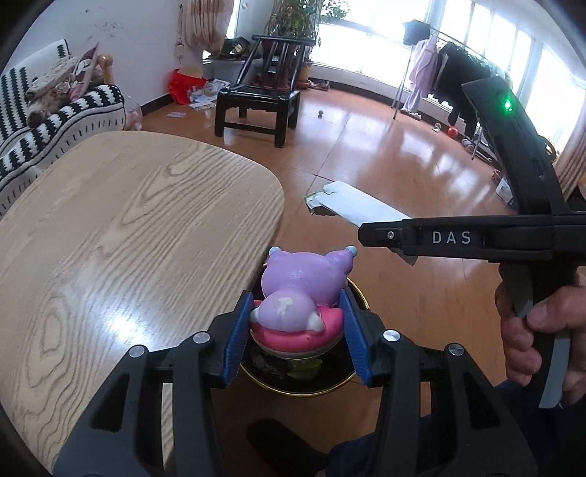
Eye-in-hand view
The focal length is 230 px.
<question>Distance of the toy at 304,290 from the lens? Give it in m. Round it.</question>
<answer>0.12 meters.</answer>
<question>what is distance of the point at 408,196 to the camera
Give it in m. Round it.</question>
<answer>1.06 meters.</answer>
<question>Give an estimate of the distance between the point at 231,206 and the point at 307,280. Give it in m. Round it.</question>
<answer>0.13 meters.</answer>
